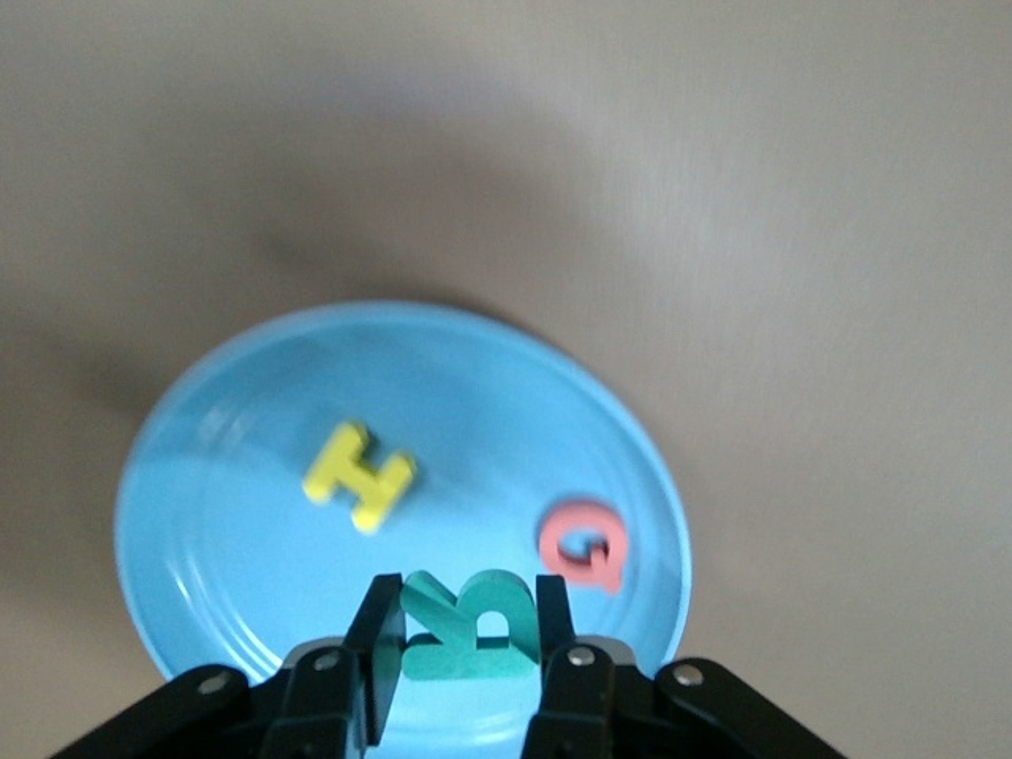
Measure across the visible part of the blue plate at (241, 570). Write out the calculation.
Real size ≈ 18.0 cm
Edge pixels: (121, 494), (673, 486)
Apparent size = √((673 - 121)² + (494 - 486)²) = 552 px
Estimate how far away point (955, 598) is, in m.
0.232
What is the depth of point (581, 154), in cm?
18.8
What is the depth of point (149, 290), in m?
0.204
